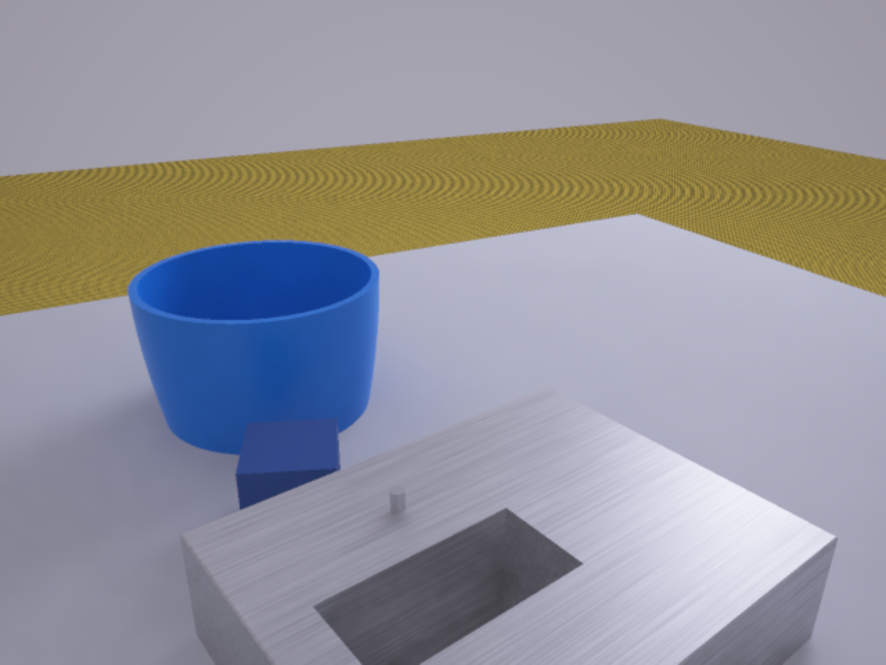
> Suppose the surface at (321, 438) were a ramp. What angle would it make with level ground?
Approx. 0 degrees.
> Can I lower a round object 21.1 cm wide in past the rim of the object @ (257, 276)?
No.
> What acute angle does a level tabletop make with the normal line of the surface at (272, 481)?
Approx. 0 degrees.
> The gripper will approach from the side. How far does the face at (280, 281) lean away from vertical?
Approx. 4 degrees.
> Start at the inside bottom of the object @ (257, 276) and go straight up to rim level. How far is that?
Approx. 5.4 cm.
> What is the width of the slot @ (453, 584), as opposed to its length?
Approx. 2.9 cm.
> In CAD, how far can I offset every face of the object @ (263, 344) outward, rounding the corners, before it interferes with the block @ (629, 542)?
Approx. 6.4 cm.
